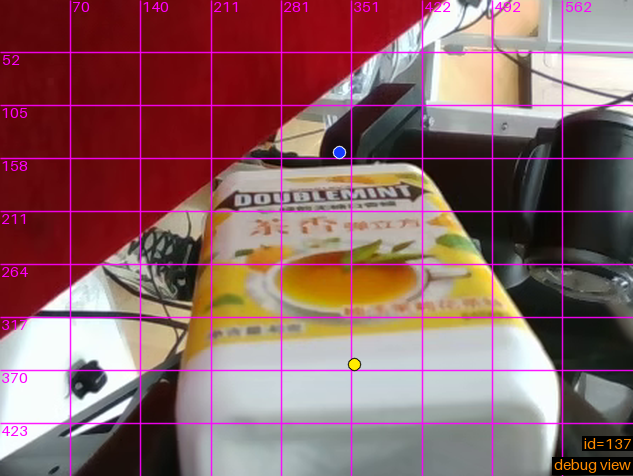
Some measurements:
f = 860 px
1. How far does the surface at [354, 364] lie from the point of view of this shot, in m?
roughly 0.085 m
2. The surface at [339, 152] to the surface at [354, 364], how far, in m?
roughly 0.412 m
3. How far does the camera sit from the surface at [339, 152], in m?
roughly 0.492 m
